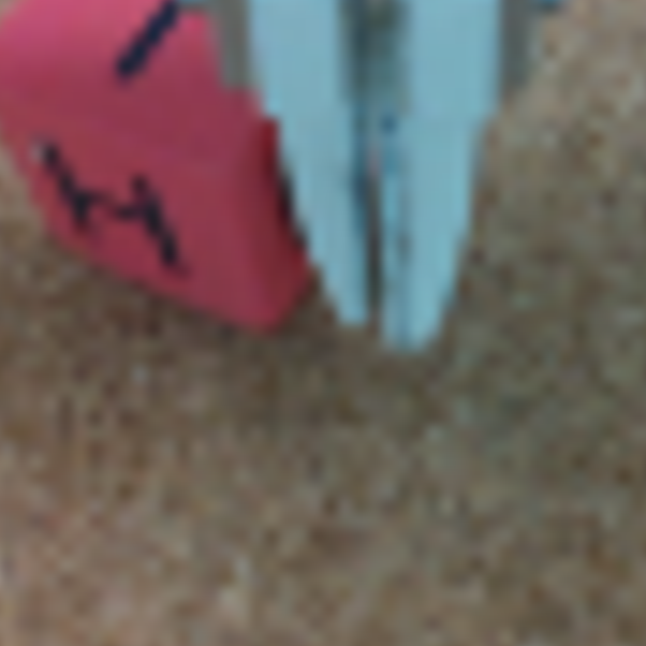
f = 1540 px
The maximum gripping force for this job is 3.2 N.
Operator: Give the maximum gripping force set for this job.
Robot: 3.2 N
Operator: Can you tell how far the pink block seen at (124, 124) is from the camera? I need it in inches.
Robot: About 6.4 inches.
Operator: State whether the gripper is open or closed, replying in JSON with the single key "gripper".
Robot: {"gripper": "closed"}
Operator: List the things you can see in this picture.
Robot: pink block, light blue gripper fingers, speckled brown surface
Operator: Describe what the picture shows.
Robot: A blurry close-up shows light blue gripper fingers pointing down beside a pinkish-red block with dark markings on a speckled brown surface.
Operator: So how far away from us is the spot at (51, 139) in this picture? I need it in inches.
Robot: The depth is 7.1 inches.
